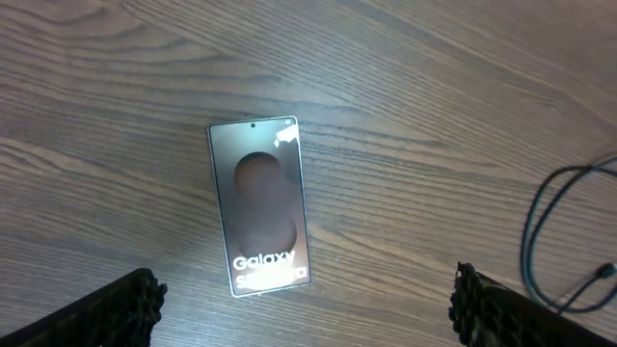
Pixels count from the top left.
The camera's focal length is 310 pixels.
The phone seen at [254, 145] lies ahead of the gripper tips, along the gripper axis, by 18.8 centimetres.
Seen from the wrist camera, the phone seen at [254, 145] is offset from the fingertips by 4.8 centimetres left.
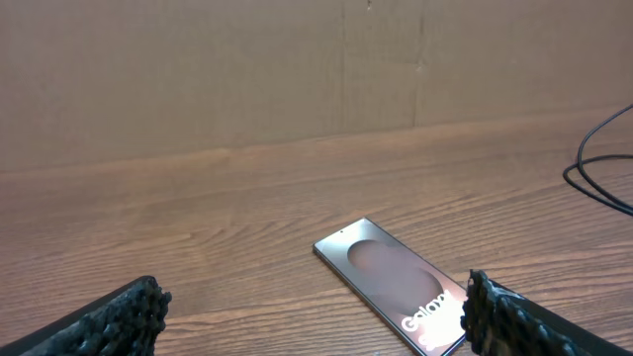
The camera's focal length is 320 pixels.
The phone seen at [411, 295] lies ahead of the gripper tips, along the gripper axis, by 14.0 centimetres.
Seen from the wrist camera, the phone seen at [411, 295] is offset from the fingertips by 8.5 centimetres right.
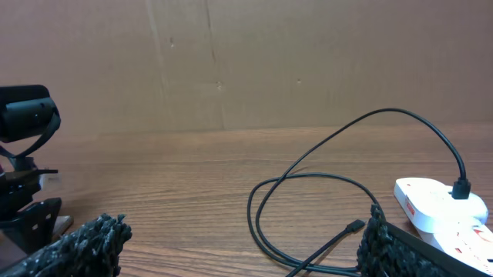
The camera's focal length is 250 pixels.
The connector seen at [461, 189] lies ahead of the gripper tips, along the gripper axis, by 14.5 centimetres.
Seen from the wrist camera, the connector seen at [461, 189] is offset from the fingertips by 22.8 centimetres right.
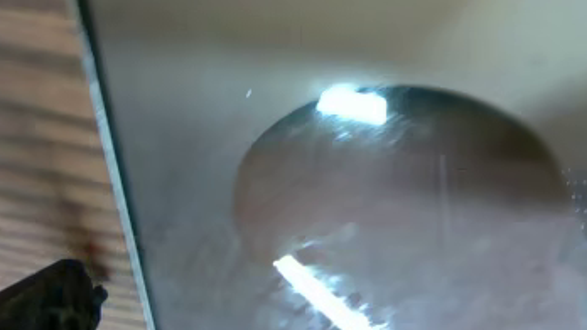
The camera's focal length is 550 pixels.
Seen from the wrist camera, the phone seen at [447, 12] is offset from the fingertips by 1.1 centimetres right.
